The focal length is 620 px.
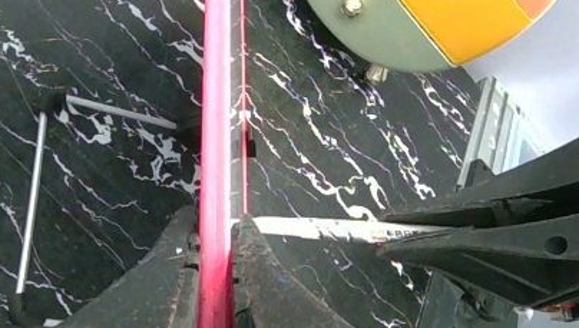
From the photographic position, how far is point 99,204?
39.3 centimetres

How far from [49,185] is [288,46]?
1.010ft

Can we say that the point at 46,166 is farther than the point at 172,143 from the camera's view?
No

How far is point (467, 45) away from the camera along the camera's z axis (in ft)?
1.979

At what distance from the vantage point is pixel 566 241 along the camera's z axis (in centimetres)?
27.1

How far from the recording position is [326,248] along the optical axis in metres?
0.528

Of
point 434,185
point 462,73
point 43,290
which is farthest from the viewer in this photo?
point 462,73

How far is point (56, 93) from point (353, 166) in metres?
0.299

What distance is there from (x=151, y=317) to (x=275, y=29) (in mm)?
547

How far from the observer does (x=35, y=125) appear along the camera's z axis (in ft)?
1.251

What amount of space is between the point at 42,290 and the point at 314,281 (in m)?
0.228

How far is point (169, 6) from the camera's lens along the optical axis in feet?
1.687

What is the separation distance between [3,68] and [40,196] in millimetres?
90

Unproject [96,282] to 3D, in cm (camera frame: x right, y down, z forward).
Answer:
(-11.9, 7.3, 37.1)

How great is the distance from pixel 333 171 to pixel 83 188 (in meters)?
0.255

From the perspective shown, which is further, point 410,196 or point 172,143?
point 410,196

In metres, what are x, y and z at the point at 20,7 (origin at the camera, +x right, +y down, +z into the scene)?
(-0.186, -0.108, 0.409)

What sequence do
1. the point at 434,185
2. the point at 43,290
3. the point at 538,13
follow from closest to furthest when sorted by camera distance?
1. the point at 43,290
2. the point at 538,13
3. the point at 434,185

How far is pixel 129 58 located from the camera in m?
0.461

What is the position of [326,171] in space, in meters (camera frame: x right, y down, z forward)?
(0.031, 0.006, 0.570)

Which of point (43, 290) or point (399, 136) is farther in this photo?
point (399, 136)

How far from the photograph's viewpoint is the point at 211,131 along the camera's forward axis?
0.417ft

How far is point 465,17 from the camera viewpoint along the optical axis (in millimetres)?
587
